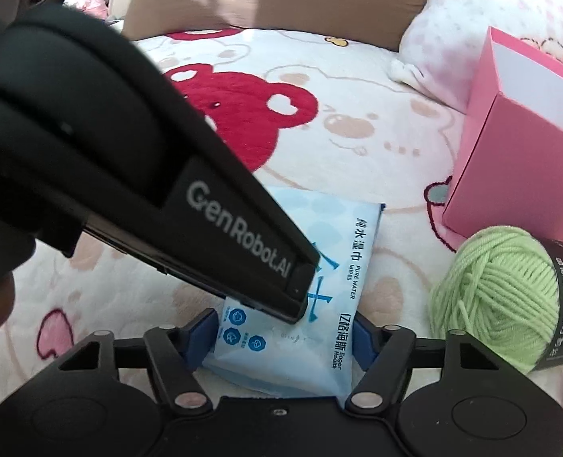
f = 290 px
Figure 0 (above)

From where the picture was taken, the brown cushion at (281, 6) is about 39.0 centimeters away.
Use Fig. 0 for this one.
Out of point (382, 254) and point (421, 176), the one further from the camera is point (421, 176).
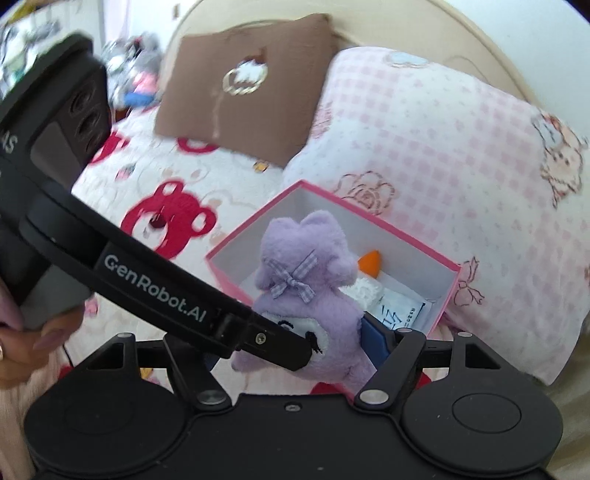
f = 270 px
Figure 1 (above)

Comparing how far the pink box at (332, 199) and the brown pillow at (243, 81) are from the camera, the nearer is the pink box.
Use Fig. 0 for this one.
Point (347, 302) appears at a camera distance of 12.2 centimeters.
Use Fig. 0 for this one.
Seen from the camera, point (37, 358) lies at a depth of 12.4 centimeters.
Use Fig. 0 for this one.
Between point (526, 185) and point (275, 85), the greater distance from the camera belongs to point (275, 85).
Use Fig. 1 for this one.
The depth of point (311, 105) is 49.4 centimeters.
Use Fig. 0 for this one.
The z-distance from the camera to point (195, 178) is 4.0 centimeters.
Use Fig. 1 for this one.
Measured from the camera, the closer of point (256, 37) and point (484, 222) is point (484, 222).
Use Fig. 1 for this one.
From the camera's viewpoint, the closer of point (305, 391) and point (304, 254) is point (304, 254).
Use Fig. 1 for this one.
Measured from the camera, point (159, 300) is 6.6 centimeters away.
